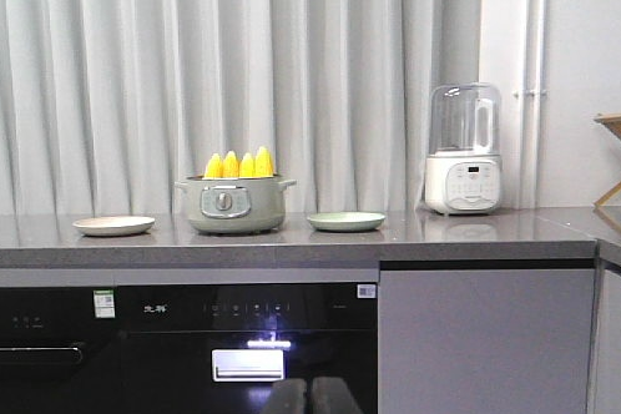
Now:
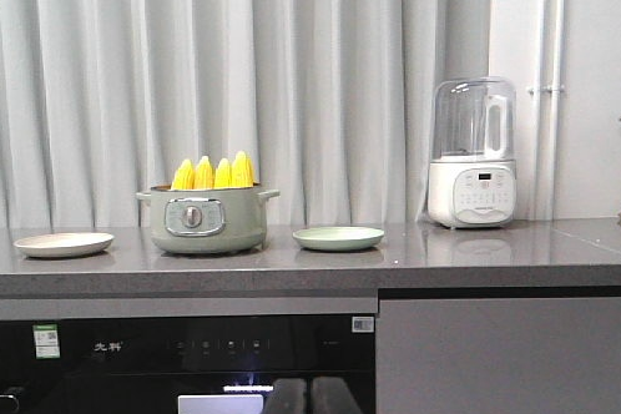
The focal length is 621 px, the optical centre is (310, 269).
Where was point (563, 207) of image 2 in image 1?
[544, 197]
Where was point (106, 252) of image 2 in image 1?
[148, 232]
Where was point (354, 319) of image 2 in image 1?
[359, 287]
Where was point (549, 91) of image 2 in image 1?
[532, 94]
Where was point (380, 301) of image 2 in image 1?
[381, 271]
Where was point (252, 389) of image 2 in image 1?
[274, 345]
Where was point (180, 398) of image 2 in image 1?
[214, 352]
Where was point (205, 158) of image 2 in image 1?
[231, 153]
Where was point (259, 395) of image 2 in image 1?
[280, 352]
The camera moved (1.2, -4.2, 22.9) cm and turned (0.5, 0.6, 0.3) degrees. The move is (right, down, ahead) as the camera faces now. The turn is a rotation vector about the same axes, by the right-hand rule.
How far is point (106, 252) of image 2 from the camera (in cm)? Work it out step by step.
Same point in image 1: (148, 232)
Lens distortion: small
Corrected for the turn = (148, 232) rotated by (-0.5, -0.6, -0.3) degrees = (141, 238)
Shift in x = 141 − 106 = 35 px
Pixels from centre = 141 − 310 = -169 px
Depth = (focal length × move right − pixels from centre × move ahead) ÷ shift = (621 × 1.2 − (-169) × 22.9) ÷ 35 = (745.2 − (-3870.1)) ÷ 35 = 4615.3 ÷ 35 = 131.9 cm
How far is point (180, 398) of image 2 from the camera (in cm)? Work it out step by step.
Same point in image 1: (214, 352)
Lens distortion: small
Corrected for the turn = (214, 352) rotated by (-0.5, -0.6, -0.3) degrees = (208, 358)
Shift in y = 358 − 398 = -40 px
Pixels from centre = 358 − 269 = 89 px
Depth = (focal length × move down − pixels from centre × move ahead) ÷ shift = (621 × (-4.2) − 89 × 22.9) ÷ (-40) = (-2608.2 − 2038.1) ÷ (-40) = -4646.3 ÷ (-40) = 116.2 cm
